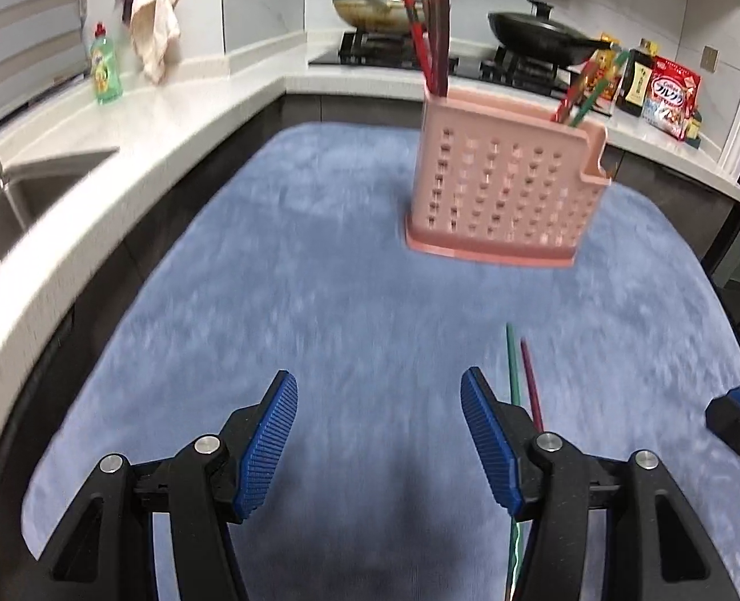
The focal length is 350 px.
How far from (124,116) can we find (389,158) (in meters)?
0.521

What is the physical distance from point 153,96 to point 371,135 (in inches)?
19.98

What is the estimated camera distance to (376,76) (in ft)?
2.011

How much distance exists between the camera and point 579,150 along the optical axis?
23.3 centimetres

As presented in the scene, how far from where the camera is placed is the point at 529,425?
86mm

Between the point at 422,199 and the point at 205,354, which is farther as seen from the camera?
the point at 422,199

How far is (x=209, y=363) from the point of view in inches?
9.29

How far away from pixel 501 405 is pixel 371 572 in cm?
14.0

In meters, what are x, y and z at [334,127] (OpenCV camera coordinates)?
(-0.061, -0.286, 0.531)

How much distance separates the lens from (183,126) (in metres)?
0.406

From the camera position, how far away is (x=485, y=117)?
0.228m

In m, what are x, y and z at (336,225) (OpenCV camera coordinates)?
(-0.034, -0.075, 0.348)

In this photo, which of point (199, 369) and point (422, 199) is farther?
point (422, 199)

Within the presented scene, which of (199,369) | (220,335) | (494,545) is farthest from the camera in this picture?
(220,335)

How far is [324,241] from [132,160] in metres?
0.277

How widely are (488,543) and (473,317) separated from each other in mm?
176

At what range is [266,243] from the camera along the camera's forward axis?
0.324 metres

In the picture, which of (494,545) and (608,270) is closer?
(494,545)

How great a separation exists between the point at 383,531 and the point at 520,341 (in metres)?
0.179

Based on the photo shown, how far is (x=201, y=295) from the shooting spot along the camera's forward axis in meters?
0.277

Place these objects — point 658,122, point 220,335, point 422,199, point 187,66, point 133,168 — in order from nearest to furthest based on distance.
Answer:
point 220,335 < point 422,199 < point 133,168 < point 187,66 < point 658,122

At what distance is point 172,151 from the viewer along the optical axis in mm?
347

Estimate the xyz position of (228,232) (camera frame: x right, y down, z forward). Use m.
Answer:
(-0.145, -0.069, 0.335)
